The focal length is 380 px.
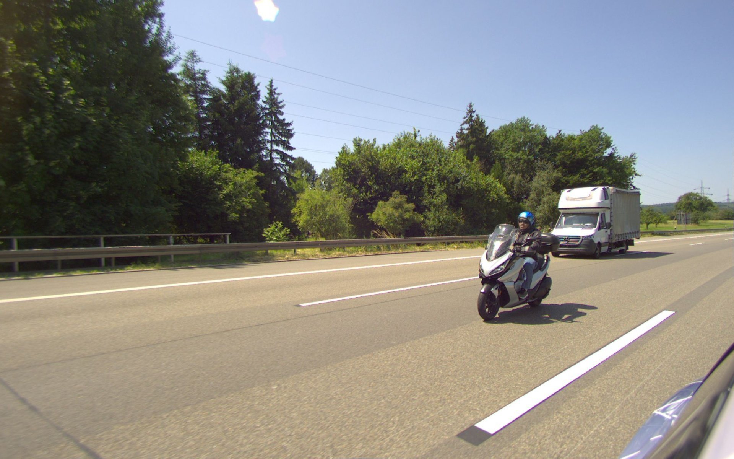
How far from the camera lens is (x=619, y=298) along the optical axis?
7.59 m

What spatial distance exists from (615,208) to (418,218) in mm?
11038

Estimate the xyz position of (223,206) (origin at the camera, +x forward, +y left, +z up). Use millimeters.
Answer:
(24628, 8962, 1170)

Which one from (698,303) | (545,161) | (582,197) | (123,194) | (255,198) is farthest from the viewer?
(545,161)

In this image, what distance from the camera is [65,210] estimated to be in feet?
42.5

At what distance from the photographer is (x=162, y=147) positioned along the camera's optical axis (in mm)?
19543

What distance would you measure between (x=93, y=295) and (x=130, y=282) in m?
1.93

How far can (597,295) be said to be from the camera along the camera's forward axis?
804 centimetres

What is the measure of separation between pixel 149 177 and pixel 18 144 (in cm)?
390

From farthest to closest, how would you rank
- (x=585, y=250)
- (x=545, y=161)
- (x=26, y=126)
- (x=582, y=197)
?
1. (x=545, y=161)
2. (x=582, y=197)
3. (x=585, y=250)
4. (x=26, y=126)

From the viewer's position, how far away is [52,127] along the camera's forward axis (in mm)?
12460

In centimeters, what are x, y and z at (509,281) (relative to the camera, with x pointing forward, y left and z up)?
(647, -250, -93)

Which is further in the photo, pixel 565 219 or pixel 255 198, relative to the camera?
pixel 255 198

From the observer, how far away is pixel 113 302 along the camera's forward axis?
7378 mm

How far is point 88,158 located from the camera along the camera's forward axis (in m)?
14.0

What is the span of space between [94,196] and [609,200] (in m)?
21.3

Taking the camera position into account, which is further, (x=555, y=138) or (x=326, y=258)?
(x=555, y=138)

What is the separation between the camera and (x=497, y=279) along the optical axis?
634 cm

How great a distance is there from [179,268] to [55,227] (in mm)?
4431

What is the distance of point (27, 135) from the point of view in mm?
11828

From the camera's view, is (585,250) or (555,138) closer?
(585,250)

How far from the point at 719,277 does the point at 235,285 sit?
13294 millimetres

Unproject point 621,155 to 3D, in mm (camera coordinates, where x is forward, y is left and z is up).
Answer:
(55124, -37655, 9656)
